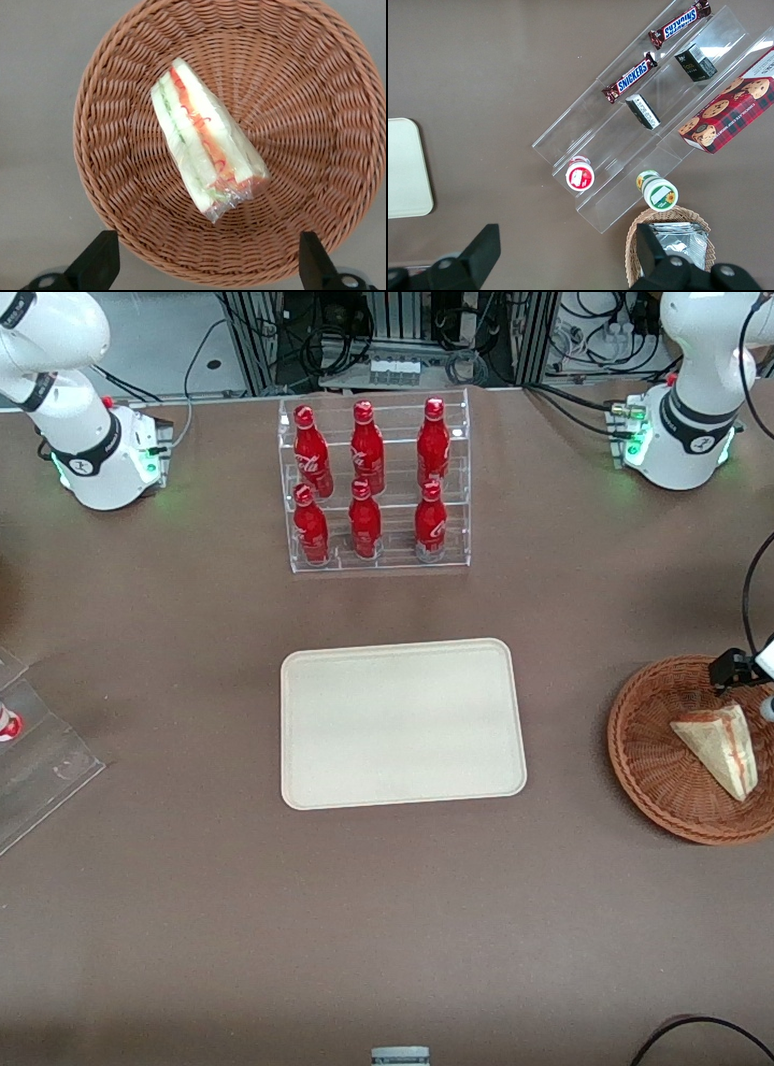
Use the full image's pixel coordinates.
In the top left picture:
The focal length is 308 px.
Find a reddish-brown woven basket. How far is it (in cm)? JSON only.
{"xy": [328, 102], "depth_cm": 31.9}
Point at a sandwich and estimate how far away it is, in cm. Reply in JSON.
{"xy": [204, 138], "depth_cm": 23.6}
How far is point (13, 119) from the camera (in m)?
0.34
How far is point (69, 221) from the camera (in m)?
0.35
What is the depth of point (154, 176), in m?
0.33
